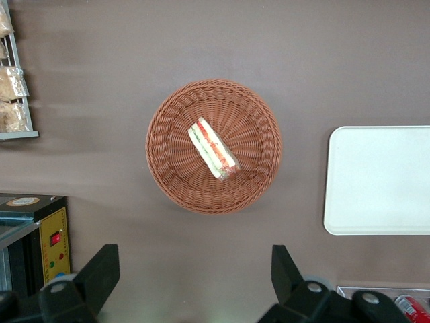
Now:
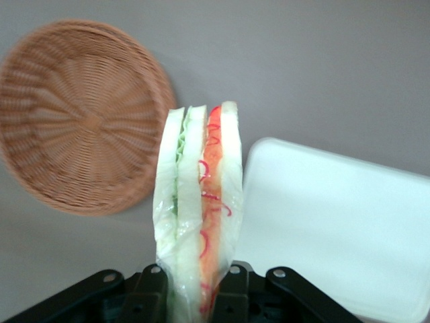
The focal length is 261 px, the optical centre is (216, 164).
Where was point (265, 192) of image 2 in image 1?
[344, 164]
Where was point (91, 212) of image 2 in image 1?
[231, 210]
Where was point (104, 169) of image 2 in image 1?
[227, 179]
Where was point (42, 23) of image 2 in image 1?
[160, 88]
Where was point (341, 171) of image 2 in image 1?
[396, 134]
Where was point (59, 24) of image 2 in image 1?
[185, 87]
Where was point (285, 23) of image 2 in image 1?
[332, 42]
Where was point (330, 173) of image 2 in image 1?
[388, 138]
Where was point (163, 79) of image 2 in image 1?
[265, 105]
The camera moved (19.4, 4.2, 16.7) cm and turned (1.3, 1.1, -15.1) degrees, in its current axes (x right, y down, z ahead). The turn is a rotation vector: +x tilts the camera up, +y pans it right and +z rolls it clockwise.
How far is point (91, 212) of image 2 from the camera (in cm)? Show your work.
In image 1: (231, 210)
Lens distortion: small
With the camera's turn undone = (231, 210) rotated by (-1.3, -1.1, 15.1) degrees = (213, 218)
Parallax in x = 213 − 91 = 122 px
Pixels from centre = 213 − 216 = -3 px
Depth = (focal length × move right − pixels from centre × move ahead) / parallax = (261 × 19.4 − (-3) × 16.7) / 122 = (5063.4 − (-50.1)) / 122 = 5113.5 / 122 = 41.9 cm
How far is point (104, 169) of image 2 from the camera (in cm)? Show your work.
In image 1: (227, 179)
Lens distortion: small
With the camera's turn undone = (227, 179) rotated by (-1.3, -1.1, 15.1) degrees = (217, 187)
Parallax in x = 217 − 104 = 113 px
Pixels from centre = 217 − 216 = 1 px
Depth = (focal length × move right − pixels from centre × move ahead) / parallax = (261 × 19.4 − 1 × 16.7) / 113 = (5063.4 − 16.7) / 113 = 5046.7 / 113 = 44.7 cm
